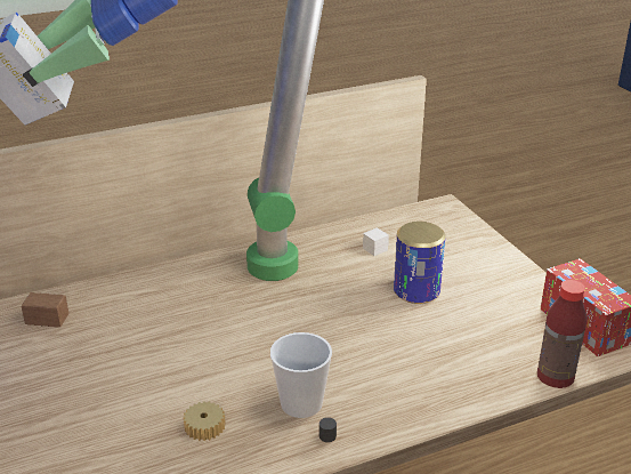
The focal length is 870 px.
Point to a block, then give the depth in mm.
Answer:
(45, 310), 1284 mm

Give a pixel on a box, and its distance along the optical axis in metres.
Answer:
[8,64], 1.132 metres

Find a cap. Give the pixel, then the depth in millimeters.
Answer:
(328, 430), 1087 millimeters

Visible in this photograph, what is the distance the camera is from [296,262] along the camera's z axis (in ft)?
4.625

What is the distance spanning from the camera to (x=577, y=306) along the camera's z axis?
1.128 m

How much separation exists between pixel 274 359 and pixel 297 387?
0.152 ft

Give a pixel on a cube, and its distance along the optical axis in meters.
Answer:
(375, 241), 1.453 meters

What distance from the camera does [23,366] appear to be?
4.017 feet

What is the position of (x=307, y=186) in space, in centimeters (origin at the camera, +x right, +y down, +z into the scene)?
(-1.5, -9.6, 167.4)

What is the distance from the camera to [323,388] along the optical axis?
1.125 metres

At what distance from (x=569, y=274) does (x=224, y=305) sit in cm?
52.4

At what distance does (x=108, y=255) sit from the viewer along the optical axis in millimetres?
1564

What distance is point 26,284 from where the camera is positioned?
59.99 inches

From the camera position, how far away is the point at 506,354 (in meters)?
1.247

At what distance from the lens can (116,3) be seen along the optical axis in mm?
1114

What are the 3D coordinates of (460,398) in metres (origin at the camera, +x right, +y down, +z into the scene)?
(0.195, 0.217, 1.169)
